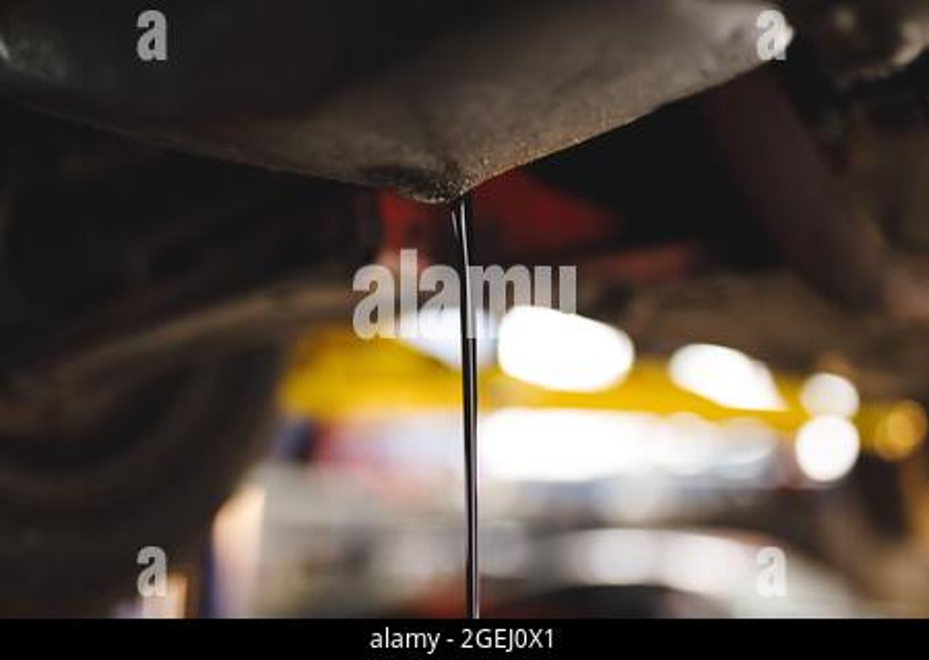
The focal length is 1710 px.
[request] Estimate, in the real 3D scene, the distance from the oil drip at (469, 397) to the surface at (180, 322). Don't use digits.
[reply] one hundred ninety millimetres
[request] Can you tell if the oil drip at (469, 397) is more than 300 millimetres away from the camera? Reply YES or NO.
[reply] YES
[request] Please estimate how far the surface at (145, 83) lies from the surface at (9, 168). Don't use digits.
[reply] two hundred seventy-seven millimetres
